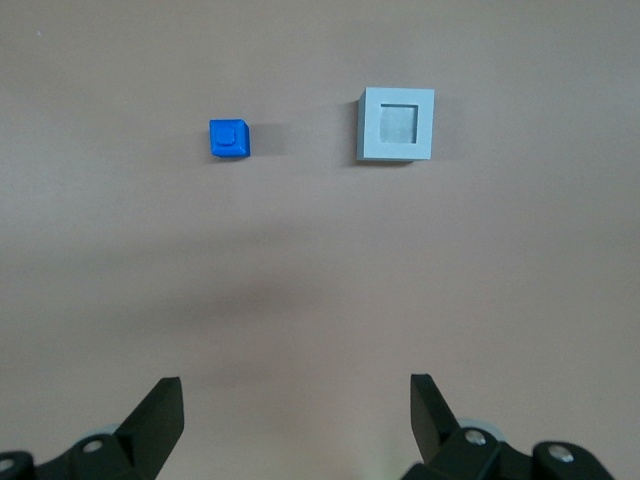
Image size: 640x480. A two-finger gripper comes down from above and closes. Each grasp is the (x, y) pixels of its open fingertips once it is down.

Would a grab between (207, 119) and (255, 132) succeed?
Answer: Yes

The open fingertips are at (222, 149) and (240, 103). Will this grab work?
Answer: No

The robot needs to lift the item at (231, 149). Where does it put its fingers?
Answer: [[206, 139], [255, 139]]

